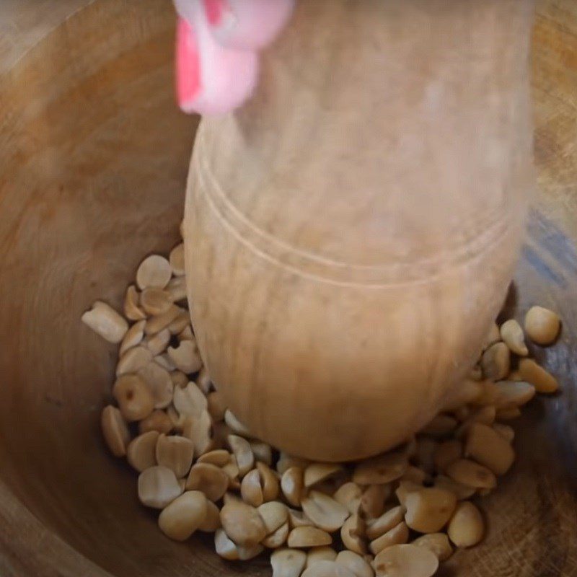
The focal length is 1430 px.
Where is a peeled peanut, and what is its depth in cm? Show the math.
Position in the image: (381, 469)
Edge pixels: (353, 477), (407, 460)
Apparent size = √((407 - 353)² + (477 - 460)²) = 57 px
Real size ≈ 1.3 cm
Distance from the camera = focal length × real size / apparent size = 1430 × 1.3 / 57 = 32.6 cm
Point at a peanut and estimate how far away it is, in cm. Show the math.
Position in the image: (115, 430)
Edge pixels: (108, 404), (121, 456)
Apparent size = √((121 - 108)² + (456 - 404)²) = 54 px
Real size ≈ 1.2 cm
Distance from the camera = focal length × real size / apparent size = 1430 × 1.2 / 54 = 31.8 cm
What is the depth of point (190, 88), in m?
0.24
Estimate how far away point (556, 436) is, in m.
0.33
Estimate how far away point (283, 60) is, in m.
0.24
